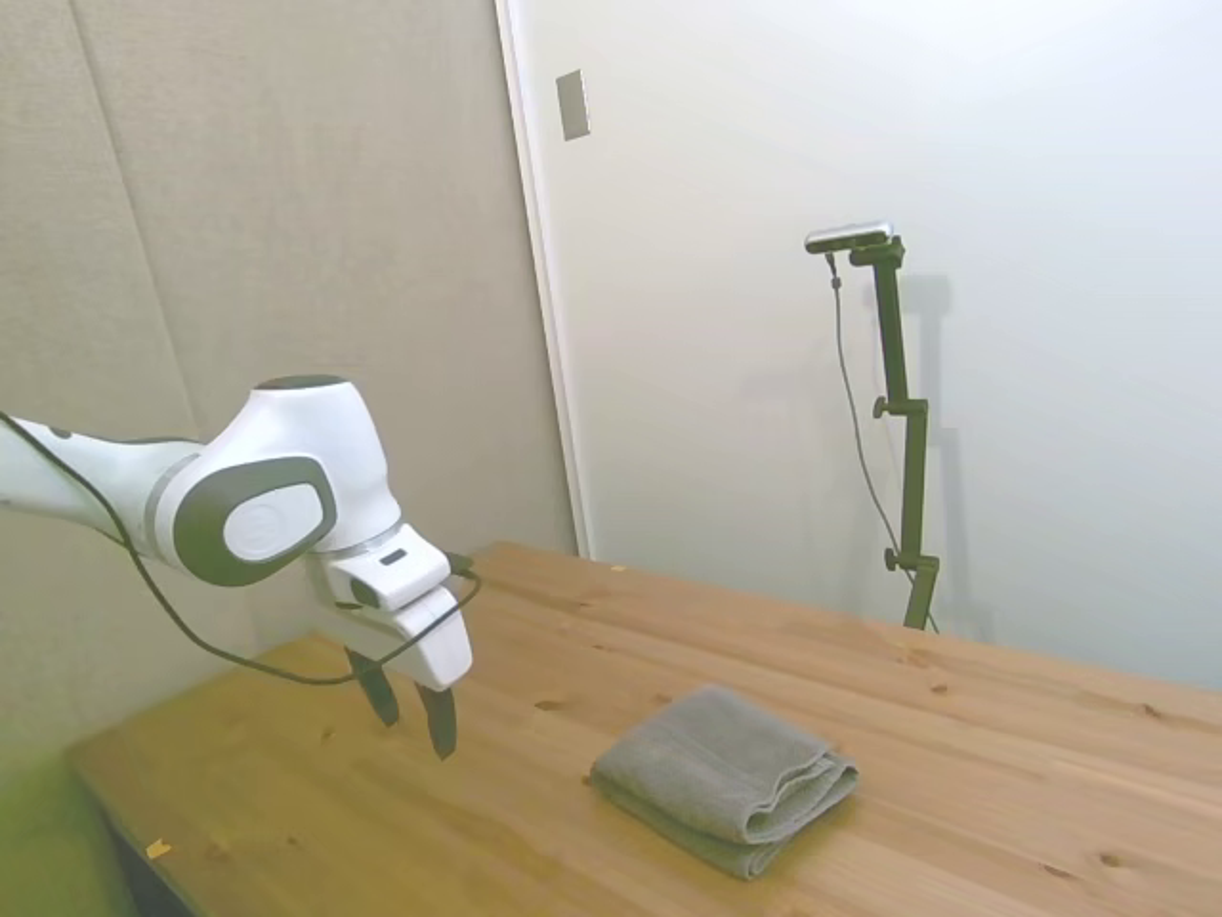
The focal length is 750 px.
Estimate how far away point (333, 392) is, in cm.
56.9
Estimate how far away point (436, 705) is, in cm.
64.5
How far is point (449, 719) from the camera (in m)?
0.663
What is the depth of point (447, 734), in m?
0.667
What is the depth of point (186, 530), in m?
0.494
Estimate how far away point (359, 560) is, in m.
0.593
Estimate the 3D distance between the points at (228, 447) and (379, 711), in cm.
31.8
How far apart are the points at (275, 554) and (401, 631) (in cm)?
12.8
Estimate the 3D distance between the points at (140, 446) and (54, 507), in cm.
7.7
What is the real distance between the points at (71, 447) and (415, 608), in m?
0.266
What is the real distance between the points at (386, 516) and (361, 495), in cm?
3.0
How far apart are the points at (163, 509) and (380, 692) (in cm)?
29.2
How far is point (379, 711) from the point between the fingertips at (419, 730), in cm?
4.6
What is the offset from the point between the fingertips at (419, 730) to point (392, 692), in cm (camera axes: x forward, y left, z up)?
2.2, 3.1, 2.9
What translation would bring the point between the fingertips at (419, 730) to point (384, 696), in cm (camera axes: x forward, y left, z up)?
1.5, 3.7, 2.7
